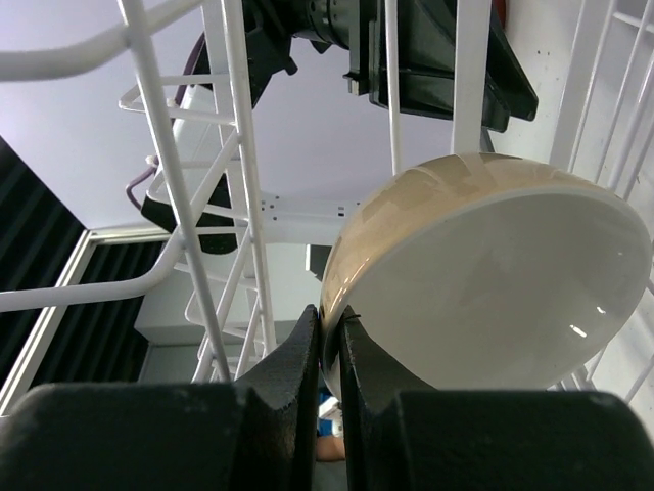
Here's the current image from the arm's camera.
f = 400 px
point <466, 101> ↔ the beige bowl seen at <489, 277> distance	3.3 inches
sensor-to-beige bowl seen at <489, 277> distance	7.3 inches
front-most of point <209, 16>, point <584, 403>	point <584, 403>
measured distance point <209, 16> to point <625, 336>	11.7 inches
depth to point <466, 101>	7.4 inches
lens-to-point <471, 328> distance	7.6 inches
